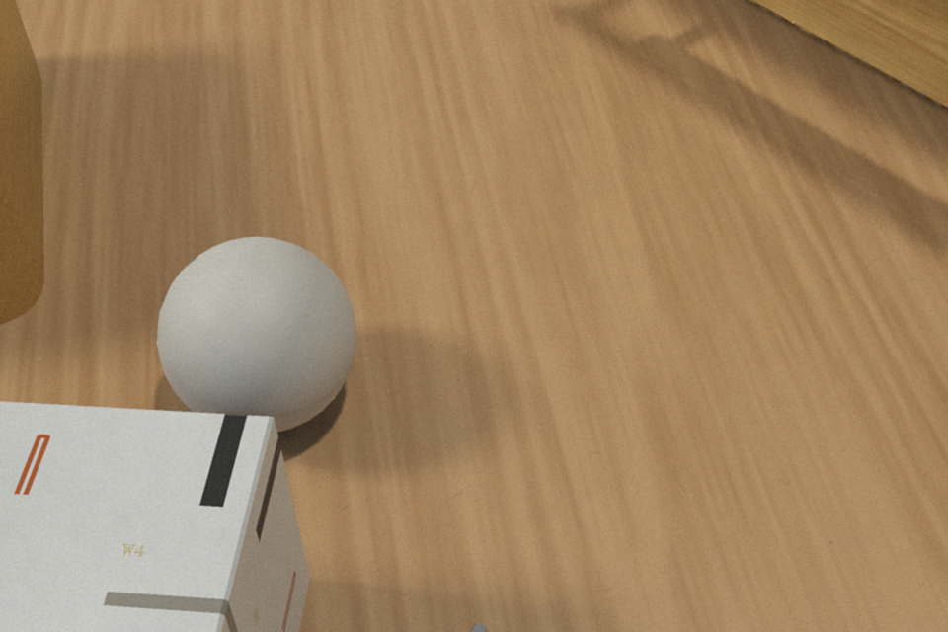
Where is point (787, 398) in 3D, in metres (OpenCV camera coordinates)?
(0.089, 0.023, 0.363)

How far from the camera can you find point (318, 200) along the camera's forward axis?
423mm

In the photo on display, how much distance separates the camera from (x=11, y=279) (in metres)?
0.381

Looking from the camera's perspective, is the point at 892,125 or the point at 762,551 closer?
the point at 762,551

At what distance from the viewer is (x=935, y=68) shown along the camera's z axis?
42.7 cm

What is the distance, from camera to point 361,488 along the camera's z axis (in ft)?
1.133

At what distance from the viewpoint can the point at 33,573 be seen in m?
0.252

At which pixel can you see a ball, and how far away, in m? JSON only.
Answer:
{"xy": [257, 332], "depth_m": 0.321}

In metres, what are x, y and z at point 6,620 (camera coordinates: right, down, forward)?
(-0.089, 0.058, 0.245)

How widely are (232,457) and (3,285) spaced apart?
0.147 meters

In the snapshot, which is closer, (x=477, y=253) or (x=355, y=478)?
(x=355, y=478)

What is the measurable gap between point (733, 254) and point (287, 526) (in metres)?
0.176

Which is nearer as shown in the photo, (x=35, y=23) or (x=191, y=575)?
(x=191, y=575)

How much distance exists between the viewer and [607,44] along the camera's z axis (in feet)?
1.566

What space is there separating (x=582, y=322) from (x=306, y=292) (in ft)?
0.307

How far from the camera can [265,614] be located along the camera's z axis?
10.97 inches

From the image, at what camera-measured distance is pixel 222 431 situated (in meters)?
0.274

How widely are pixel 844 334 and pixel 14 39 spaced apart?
0.285 metres
